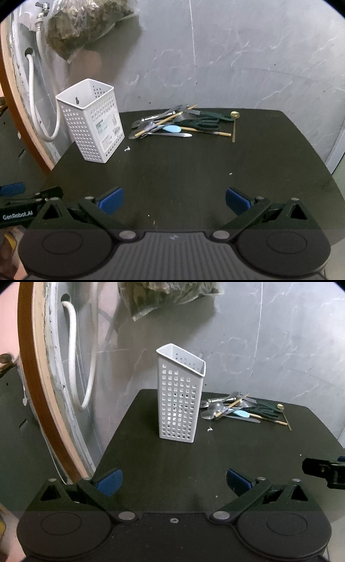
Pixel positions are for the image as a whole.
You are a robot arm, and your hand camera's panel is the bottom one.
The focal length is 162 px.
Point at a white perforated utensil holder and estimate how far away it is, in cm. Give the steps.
Location: (178, 398)
Opposite edges: (157, 393), (201, 392)
Apparent size = √((201 − 157)² + (393 − 392)²) = 44 px
Real size ≈ 7.3 cm
Depth = focal length × real size / apparent size = 162 × 7.3 / 44 = 26.9 cm
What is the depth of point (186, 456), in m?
0.284
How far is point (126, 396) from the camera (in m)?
0.544
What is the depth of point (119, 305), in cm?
35.5
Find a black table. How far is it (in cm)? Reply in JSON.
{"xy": [193, 464], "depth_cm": 26.9}
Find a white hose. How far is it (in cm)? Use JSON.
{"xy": [73, 357], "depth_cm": 29.1}
